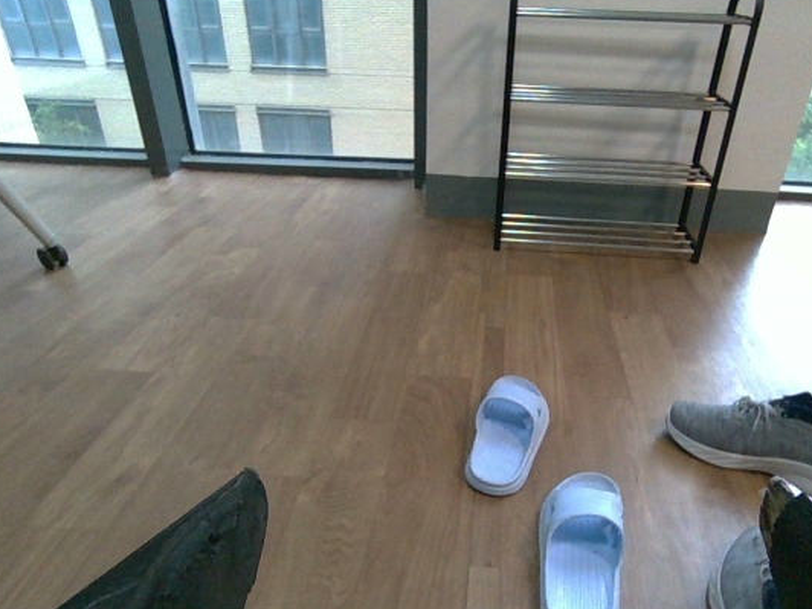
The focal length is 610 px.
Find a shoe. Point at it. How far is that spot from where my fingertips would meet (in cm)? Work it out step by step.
Where the fingertips would meet: pixel (507, 492), depth ≈ 10.2 cm
Shoe: pixel (785, 438), depth ≈ 81.3 cm
Forward = object depth − fingertip depth = 81.3 − 10.2 = 71.1 cm
Right of the fingertips ≈ 43.6 cm
Down from the fingertips ≈ 7.9 cm
Distance = √(forward² + right² + down²) = √(71.1² + 43.6² + 7.9²) = 83.8 cm
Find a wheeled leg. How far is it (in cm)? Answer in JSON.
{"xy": [52, 255], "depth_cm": 143.6}
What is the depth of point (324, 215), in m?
1.77
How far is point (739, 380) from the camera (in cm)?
103.8
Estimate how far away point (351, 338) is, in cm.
114.9
